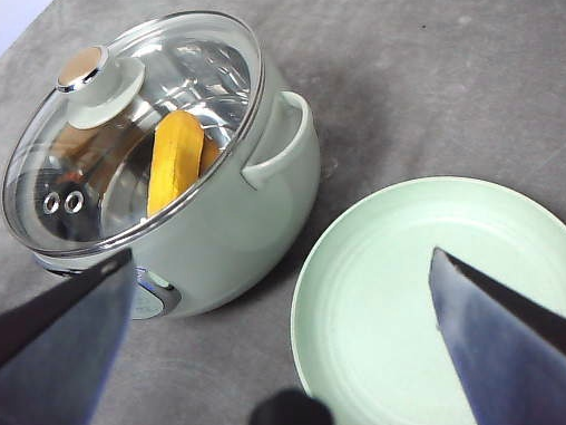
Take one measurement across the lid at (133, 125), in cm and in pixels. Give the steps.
True span ≈ 23.8 cm
Endpoints: (36, 250), (221, 14)
Span in the image = √((221 − 36)² + (250 − 14)²) = 300 px
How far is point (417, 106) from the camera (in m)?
0.467
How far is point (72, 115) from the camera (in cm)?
37.2
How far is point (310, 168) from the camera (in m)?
0.409
